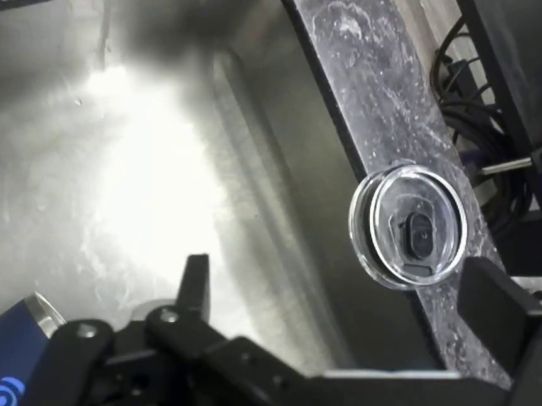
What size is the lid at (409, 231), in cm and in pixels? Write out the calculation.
True span ≈ 8.1 cm
Edge pixels: (389, 170), (428, 285)
Apparent span = √((428 − 389)² + (285 − 170)²) = 121 px
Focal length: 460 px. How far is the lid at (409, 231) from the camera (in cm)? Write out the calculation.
Depth = focal length × true span / apparent span = 460 × 8.1 / 121 = 30.8 cm
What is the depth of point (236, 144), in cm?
41.8
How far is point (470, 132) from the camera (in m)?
0.434
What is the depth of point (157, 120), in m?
0.403
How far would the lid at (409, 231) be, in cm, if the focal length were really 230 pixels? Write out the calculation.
Depth = focal length × true span / apparent span = 230 × 8.1 / 121 = 15.4 cm
